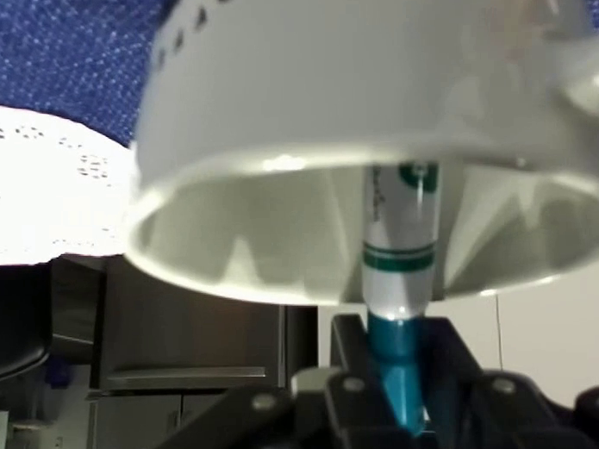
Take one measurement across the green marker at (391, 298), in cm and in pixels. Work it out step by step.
Actual size ≈ 1.5 cm
Endpoints: (363, 297), (430, 300)
Size in pixels = √((430 - 363)² + (300 - 297)²) = 67 px
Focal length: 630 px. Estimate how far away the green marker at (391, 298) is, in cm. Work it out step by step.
Depth = focal length × actual size / size in pixels = 630 × 1.5 / 67 = 14.1 cm
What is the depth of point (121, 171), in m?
0.299
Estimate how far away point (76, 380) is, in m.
5.924
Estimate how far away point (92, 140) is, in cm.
26.7
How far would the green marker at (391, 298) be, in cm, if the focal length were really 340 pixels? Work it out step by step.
Depth = focal length × actual size / size in pixels = 340 × 1.5 / 67 = 7.6 cm
